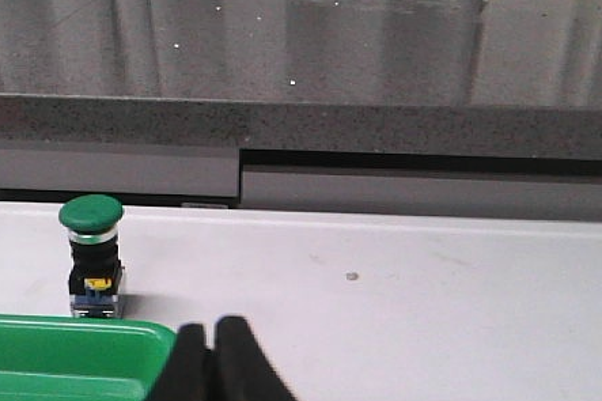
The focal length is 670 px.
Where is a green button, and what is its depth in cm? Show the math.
Position in the image: (91, 214)
Opposite edges: (59, 214), (122, 214)
Apparent size = 122 - 59 = 63 px
Physical size ≈ 3.7 cm
Depth = focal length · physical size / apparent size = 670 · 3.7 / 63 = 39.3 cm
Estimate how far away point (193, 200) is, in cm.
56.9
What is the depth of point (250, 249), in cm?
50.1
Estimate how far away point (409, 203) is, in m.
0.546
